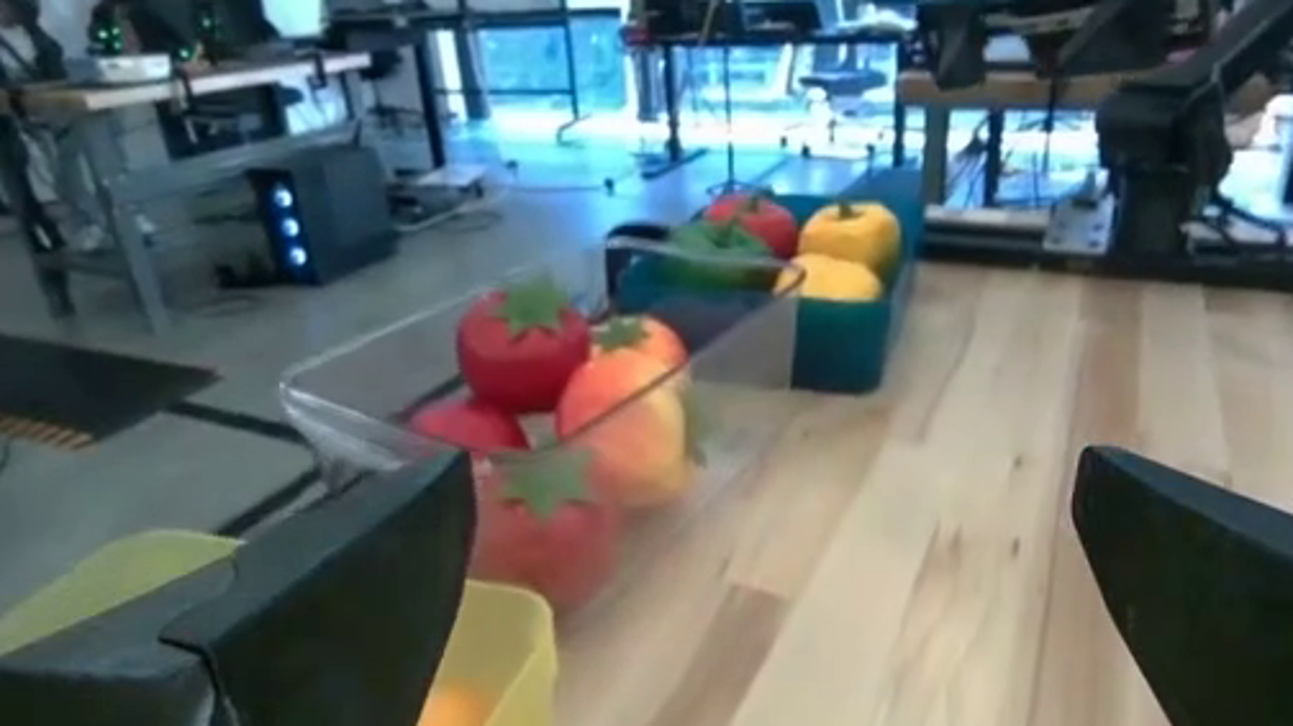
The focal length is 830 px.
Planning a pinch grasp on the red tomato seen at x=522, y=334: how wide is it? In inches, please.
About 2.5 inches across.
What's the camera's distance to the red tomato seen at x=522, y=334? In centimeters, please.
It's 40.7 centimeters away.
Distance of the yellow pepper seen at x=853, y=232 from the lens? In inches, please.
Maybe 24.1 inches.
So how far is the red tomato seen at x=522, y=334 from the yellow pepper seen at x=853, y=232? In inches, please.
approx 11.7 inches
